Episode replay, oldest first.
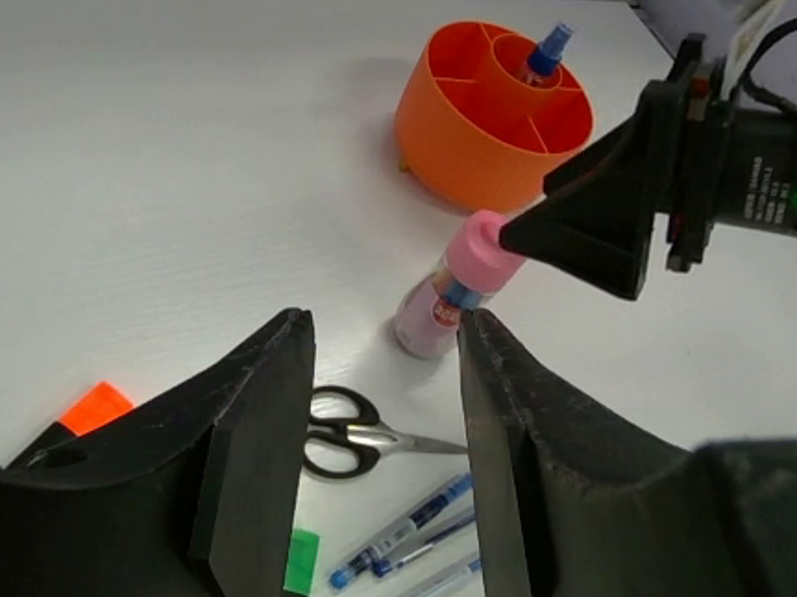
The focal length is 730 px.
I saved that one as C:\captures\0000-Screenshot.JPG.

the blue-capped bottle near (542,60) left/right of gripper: right
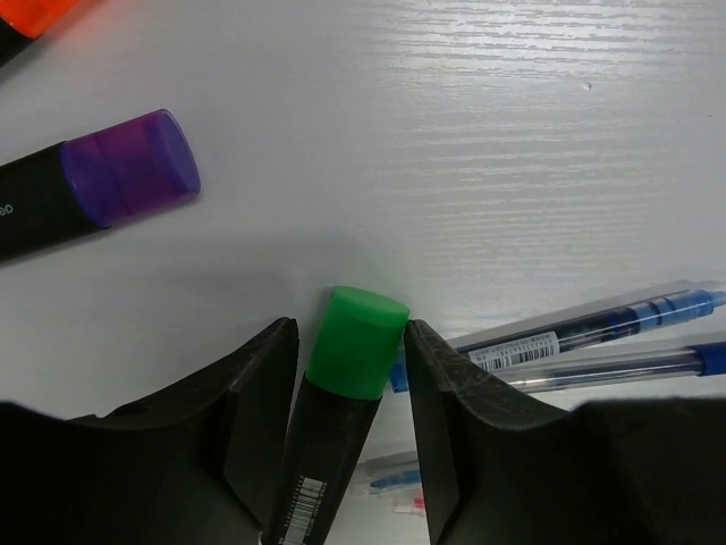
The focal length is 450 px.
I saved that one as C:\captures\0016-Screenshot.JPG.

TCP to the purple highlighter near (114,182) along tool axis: 1.9 centimetres
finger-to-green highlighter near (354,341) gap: 1.1 centimetres
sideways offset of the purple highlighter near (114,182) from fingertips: left by 6.6 centimetres
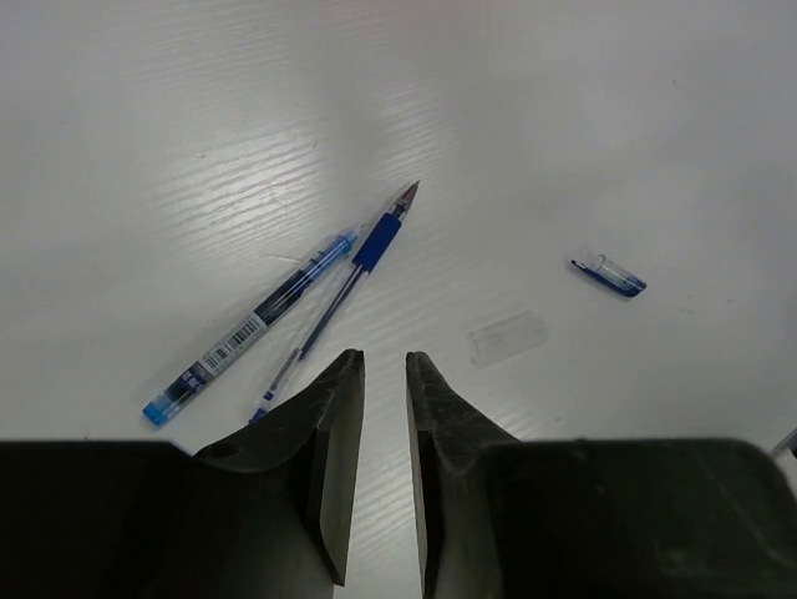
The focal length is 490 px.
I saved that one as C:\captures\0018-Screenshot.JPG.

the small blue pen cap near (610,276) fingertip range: 17.7 centimetres
